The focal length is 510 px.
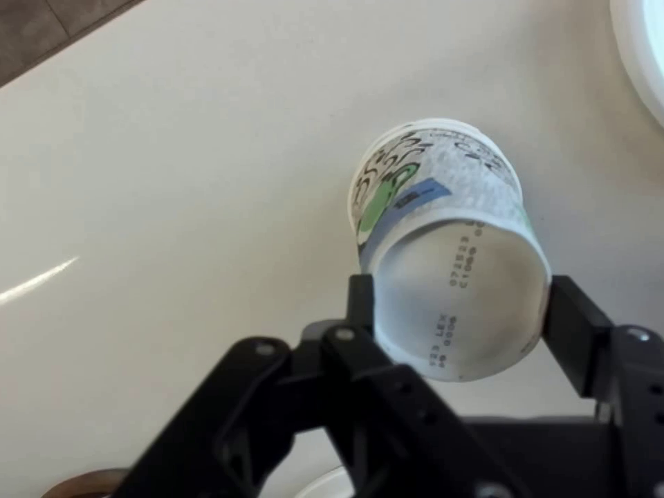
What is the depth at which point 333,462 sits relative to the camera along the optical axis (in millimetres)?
397

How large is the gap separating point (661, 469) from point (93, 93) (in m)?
0.316

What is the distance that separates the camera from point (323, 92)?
0.940 feet

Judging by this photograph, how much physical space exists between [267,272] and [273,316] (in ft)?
0.110

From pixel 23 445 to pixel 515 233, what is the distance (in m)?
0.428

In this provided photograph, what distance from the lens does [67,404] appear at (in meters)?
0.393

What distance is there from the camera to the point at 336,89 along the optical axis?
0.285m

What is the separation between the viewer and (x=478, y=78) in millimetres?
276

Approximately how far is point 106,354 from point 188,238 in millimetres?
115

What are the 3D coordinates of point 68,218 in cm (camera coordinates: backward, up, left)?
(-33.2, 1.9, 16.6)

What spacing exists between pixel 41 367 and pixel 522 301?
359 millimetres

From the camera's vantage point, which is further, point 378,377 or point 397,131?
point 397,131

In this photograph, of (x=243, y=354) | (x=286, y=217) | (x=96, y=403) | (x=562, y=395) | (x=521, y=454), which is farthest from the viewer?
(x=96, y=403)

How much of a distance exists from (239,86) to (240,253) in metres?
0.103

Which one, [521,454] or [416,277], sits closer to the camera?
[521,454]

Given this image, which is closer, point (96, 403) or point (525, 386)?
point (525, 386)

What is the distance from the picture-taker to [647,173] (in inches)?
11.28

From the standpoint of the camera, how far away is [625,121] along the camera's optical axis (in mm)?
277

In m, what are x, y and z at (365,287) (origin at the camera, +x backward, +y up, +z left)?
(-0.150, -0.011, -0.010)

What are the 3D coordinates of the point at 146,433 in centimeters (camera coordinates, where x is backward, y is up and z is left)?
(-39.8, -14.1, 14.1)

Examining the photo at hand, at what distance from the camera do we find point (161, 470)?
0.274ft

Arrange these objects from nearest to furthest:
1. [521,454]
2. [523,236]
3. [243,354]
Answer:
[521,454] < [243,354] < [523,236]

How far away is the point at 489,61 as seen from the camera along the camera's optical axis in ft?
0.892
